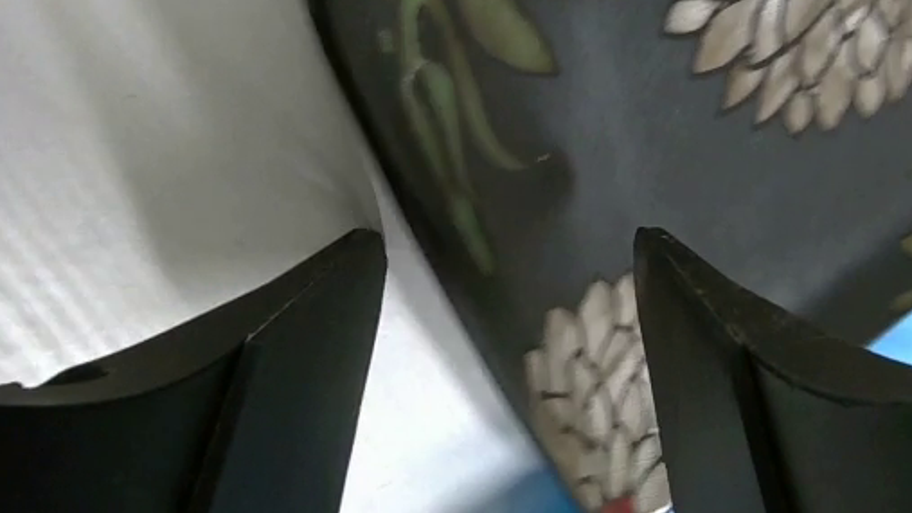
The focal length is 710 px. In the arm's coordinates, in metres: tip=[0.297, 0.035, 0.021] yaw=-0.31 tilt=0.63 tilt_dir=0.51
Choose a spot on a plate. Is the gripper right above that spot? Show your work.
Plate: pixel (724, 81)
Where the gripper would land: (502, 239)
Offset right in the image ≈ 0.061 m
Offset up in the image ≈ 0.025 m
Image right, in the arm's axes = (cos(yaw), sin(yaw)) = (cos(-0.31), sin(-0.31)) = (0.952, -0.305)
Image up, in the arm's axes = (-sin(yaw), cos(yaw)) = (0.305, 0.952)
Move = offset right × image right + offset up × image up = 0.061 × (0.952, -0.305) + 0.025 × (0.305, 0.952) = (0.066, 0.005) m
Goal = tip + move = (0.297, 0.035) + (0.066, 0.005) = (0.363, 0.040) m
Length of the move = √(0.066² + 0.005²) = 0.066 m
Lined up (within 0.02 m)? 0.066 ≥ 0.02, so no
